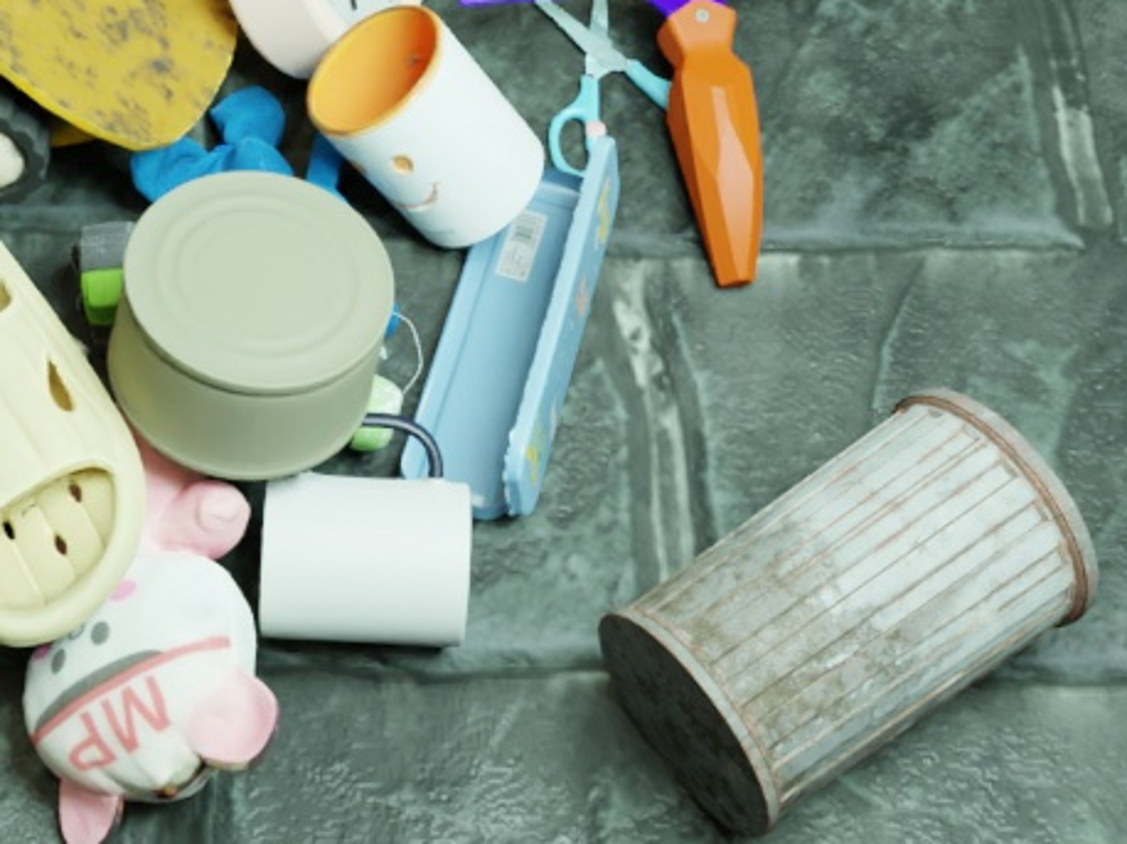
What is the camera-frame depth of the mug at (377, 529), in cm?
108.7
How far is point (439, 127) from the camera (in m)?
1.128
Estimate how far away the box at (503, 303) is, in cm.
115.3
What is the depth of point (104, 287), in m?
1.148
